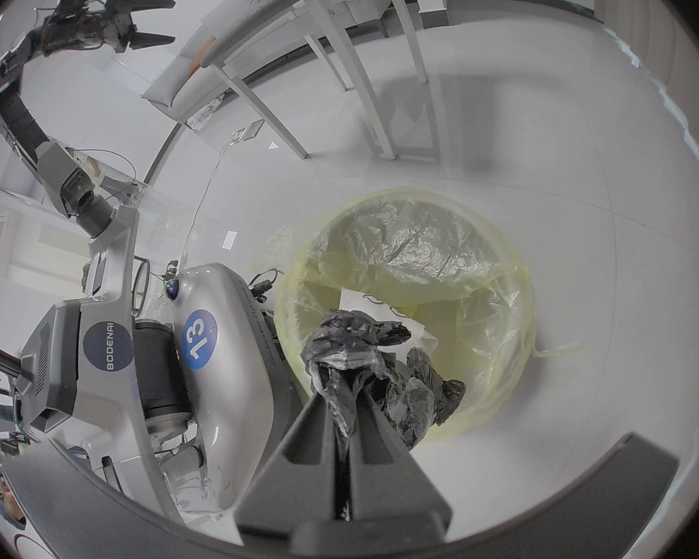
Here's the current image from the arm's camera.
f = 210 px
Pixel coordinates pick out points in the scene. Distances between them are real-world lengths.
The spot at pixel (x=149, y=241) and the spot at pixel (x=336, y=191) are 188.8cm apart.
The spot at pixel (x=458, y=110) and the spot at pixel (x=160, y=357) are 90.5cm apart.
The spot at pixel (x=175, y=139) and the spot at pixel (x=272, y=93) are 272.1cm apart.
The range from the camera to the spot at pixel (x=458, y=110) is 45.3cm.
